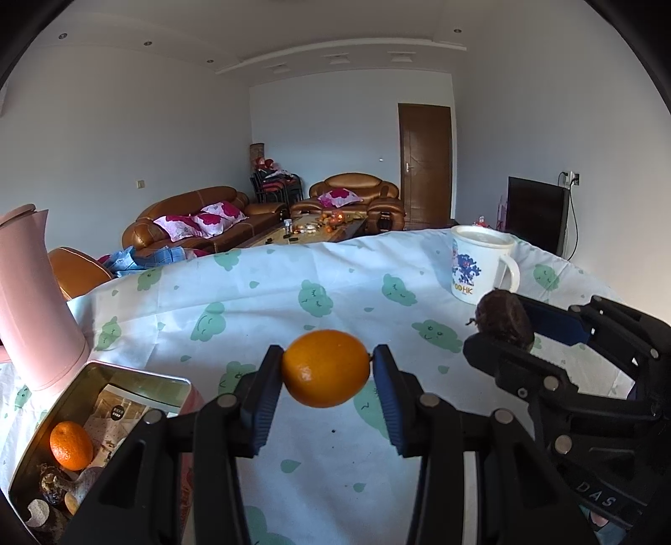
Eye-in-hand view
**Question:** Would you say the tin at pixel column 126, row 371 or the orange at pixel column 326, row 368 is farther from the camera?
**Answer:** tin

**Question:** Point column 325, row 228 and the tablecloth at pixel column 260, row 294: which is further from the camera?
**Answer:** point column 325, row 228

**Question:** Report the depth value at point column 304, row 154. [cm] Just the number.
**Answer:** 394.7

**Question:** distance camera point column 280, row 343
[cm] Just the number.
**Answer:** 27.2

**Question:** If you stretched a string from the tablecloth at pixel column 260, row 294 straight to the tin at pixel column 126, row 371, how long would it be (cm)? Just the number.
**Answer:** 21.0

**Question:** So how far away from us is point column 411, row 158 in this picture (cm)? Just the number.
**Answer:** 365.1

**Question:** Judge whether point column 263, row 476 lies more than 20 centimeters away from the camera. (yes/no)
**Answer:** No.

